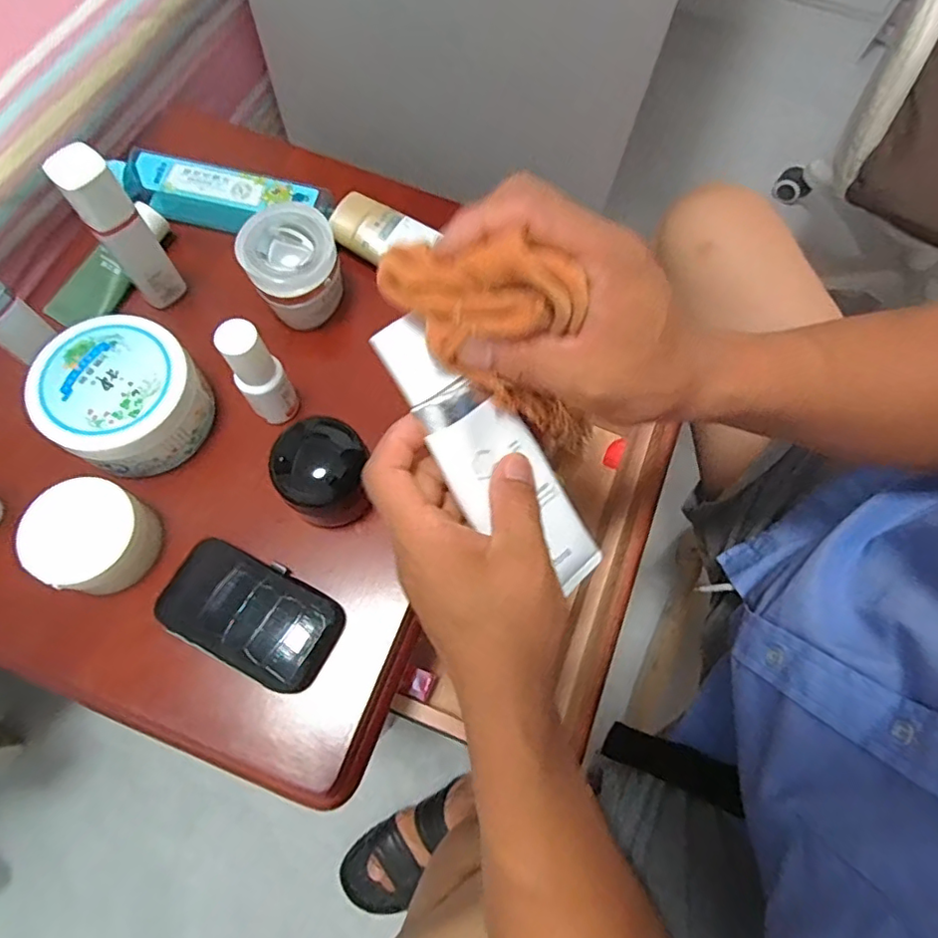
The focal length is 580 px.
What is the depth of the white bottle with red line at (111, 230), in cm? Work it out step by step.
Endpoints: (60, 148), (180, 299)
Physical size ≈ 13.0 cm
Apparent size = √((180 - 60)² + (299 - 148)²) = 193 px
Depth = focal length · physical size / apparent size = 580 · 13.0 / 193 = 39.1 cm
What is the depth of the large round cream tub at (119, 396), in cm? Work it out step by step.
Endpoints: (22, 399), (215, 399)
Physical size ≈ 12.9 cm
Apparent size = 215 - 22 = 193 px
Depth = focal length · physical size / apparent size = 580 · 12.9 / 193 = 38.8 cm
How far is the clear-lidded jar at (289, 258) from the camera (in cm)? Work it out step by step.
Endpoints: (295, 202), (295, 330)
Physical size ≈ 9.4 cm
Apparent size = 330 - 202 = 128 px
Depth = focal length · physical size / apparent size = 580 · 9.4 / 128 = 42.6 cm
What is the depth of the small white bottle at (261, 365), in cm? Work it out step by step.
Endpoints: (223, 321), (289, 420)
Physical size ≈ 7.8 cm
Apparent size = √((289 - 223)² + (420 - 321)²) = 119 px
Depth = focal length · physical size / apparent size = 580 · 7.8 / 119 = 38.0 cm
